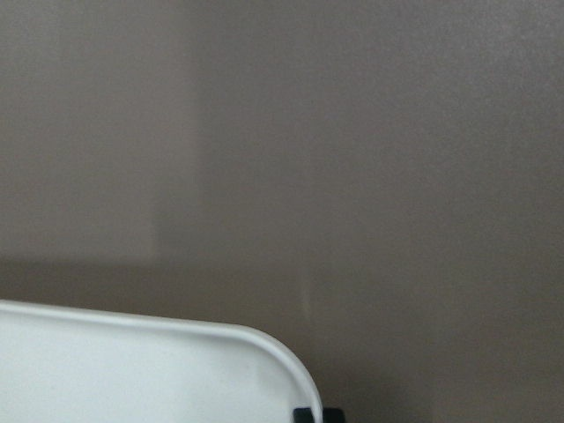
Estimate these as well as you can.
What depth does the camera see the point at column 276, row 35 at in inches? 7.0 in
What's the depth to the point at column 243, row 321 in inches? 7.4 in
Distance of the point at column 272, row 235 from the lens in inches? 7.2 in
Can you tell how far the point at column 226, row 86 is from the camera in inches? 7.3 in
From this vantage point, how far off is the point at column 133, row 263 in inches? 8.0 in
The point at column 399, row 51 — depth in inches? 6.5 in
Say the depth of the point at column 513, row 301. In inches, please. 6.2 in
